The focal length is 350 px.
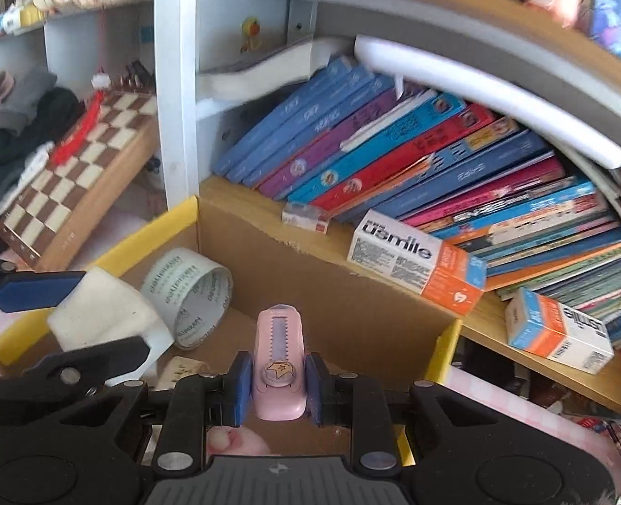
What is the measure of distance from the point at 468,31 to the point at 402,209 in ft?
0.693

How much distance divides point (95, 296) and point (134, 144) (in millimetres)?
293

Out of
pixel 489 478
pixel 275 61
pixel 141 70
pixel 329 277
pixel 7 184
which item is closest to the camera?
pixel 489 478

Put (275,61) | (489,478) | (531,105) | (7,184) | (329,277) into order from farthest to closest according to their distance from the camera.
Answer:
(7,184) → (275,61) → (329,277) → (531,105) → (489,478)

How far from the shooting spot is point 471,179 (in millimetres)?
316

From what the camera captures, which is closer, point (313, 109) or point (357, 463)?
point (357, 463)

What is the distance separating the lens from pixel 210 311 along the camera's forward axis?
12.41 inches

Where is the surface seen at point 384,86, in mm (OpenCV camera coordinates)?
(76, -164, 310)

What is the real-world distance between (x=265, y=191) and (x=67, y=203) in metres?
0.245

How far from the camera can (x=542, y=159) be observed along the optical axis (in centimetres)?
26.8

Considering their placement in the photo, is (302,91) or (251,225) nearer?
(251,225)

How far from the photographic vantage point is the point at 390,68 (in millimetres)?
183

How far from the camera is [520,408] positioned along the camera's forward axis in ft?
0.972

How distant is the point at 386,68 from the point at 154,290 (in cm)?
23.2

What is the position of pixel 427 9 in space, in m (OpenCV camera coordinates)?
(0.121, -0.242, 0.267)

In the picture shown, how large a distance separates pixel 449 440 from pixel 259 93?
0.335 m

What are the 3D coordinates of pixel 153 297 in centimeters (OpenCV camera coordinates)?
(-12.4, 3.5, 25.4)

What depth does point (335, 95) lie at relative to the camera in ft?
1.104

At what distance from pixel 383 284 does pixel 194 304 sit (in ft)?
0.567

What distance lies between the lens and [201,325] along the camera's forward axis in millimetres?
308

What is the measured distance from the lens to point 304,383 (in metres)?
0.125

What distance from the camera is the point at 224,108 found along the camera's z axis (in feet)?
1.213

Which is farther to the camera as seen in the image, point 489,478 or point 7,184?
point 7,184
